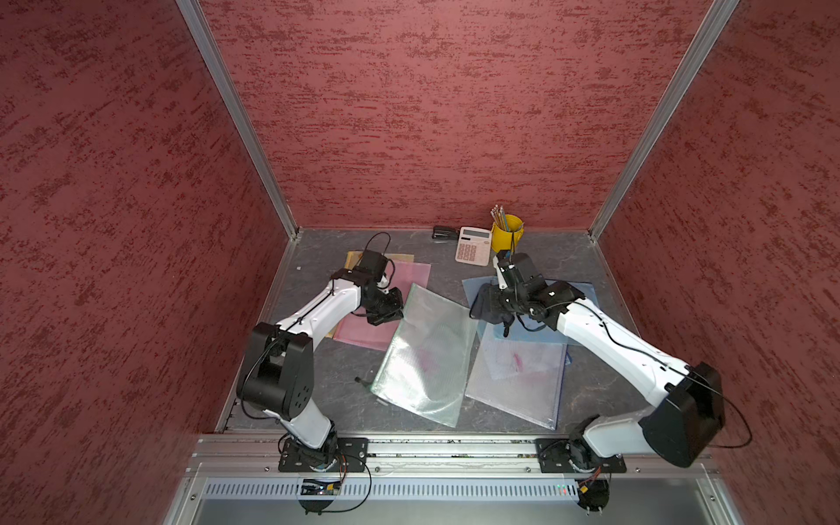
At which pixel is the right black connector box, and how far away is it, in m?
(594, 494), 0.723 m
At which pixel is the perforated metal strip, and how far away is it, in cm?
(266, 489), 71.5 cm
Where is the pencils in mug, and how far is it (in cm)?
(498, 214), 105.6 cm
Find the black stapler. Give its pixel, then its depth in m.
(440, 233), 1.204 m
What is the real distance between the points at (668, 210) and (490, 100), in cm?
59.2
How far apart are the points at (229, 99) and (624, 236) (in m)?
1.30
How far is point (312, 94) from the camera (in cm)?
86.9
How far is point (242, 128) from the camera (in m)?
0.92
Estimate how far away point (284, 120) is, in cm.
92.7
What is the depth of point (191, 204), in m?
0.74
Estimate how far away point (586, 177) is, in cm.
107.9
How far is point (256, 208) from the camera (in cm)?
102.4
